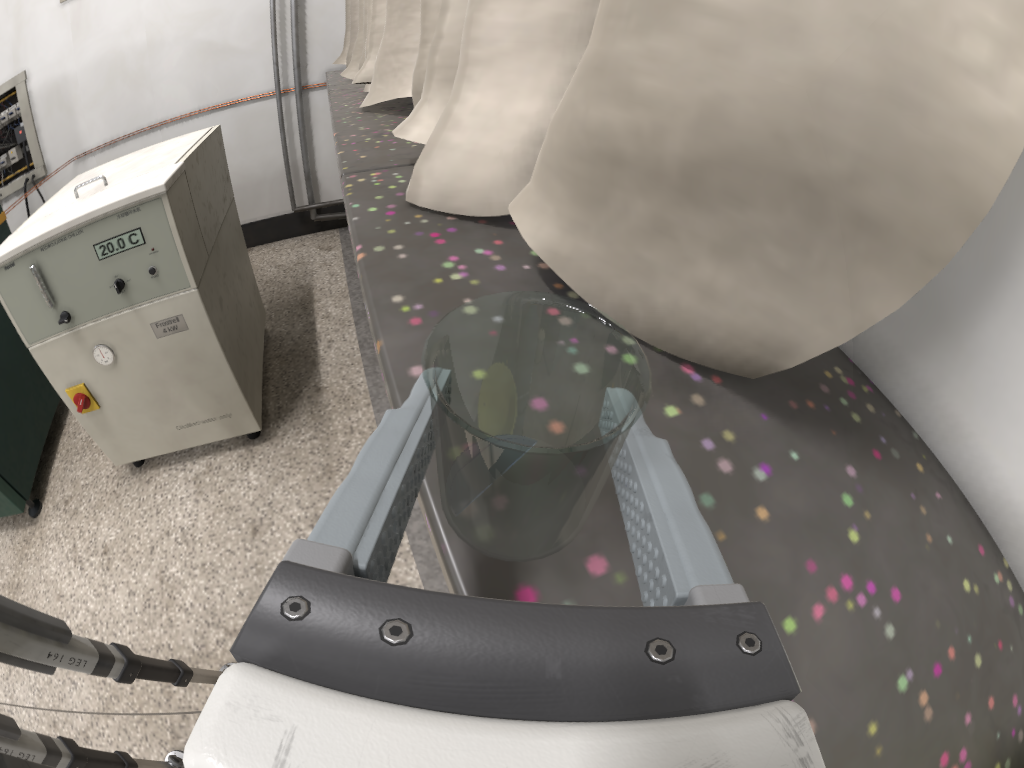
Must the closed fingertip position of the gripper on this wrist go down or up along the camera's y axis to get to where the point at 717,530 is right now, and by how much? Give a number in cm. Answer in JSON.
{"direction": "down", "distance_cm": 6.2}

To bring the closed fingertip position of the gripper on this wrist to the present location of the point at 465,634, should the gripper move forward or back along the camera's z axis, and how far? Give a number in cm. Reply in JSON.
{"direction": "back", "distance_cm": 11.6}

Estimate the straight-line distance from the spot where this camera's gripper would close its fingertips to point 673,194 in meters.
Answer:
0.126

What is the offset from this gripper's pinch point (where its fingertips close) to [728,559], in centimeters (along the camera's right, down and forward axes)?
(9.0, 7.2, -0.3)

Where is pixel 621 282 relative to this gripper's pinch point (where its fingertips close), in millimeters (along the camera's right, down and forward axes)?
(59, -65, 79)

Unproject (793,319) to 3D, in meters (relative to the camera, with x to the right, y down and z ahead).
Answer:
(0.138, -0.032, 0.181)

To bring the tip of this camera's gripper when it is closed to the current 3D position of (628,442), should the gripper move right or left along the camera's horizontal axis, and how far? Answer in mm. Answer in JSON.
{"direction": "right", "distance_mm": 29}

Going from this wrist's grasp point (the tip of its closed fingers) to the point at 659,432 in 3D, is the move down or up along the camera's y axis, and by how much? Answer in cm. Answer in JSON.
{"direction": "down", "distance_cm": 2.0}

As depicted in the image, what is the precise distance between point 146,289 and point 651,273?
1.069 metres

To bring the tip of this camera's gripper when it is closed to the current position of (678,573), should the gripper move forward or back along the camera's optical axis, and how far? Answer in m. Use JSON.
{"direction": "back", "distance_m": 0.089}

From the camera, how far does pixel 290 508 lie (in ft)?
3.604

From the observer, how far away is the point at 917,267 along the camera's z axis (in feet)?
0.398

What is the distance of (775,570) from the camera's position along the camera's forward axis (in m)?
0.161

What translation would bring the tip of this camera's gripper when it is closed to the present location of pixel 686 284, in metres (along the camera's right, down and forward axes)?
(0.088, -0.059, 0.050)

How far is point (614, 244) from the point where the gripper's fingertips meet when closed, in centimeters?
12.2

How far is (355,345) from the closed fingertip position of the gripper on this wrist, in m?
1.555

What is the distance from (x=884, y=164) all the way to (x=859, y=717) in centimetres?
23.1

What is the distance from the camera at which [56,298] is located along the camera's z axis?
61.1 centimetres

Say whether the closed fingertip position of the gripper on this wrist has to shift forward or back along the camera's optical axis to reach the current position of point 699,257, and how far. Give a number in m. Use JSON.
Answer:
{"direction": "forward", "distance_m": 0.037}

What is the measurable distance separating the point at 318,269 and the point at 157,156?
1.170 m
